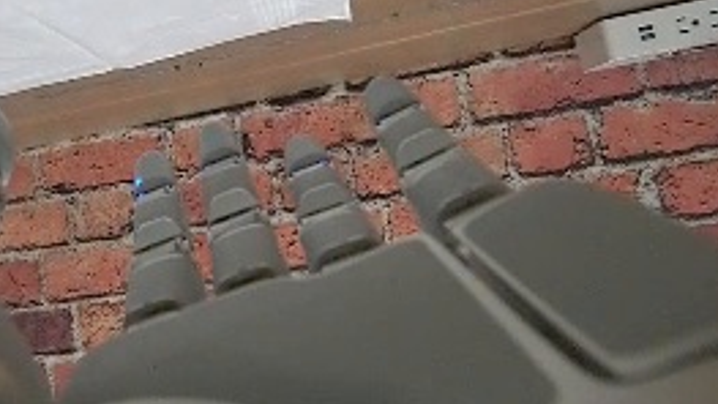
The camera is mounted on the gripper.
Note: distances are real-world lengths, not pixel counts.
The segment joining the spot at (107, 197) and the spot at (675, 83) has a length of 27.9 inches.
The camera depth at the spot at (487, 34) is 28.3 inches.
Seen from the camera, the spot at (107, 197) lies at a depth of 31.2 inches.
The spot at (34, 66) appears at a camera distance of 16.7 inches.
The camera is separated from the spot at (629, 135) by 34.0 inches.
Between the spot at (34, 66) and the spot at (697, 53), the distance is 30.3 inches.
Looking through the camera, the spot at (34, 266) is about 30.9 inches away.
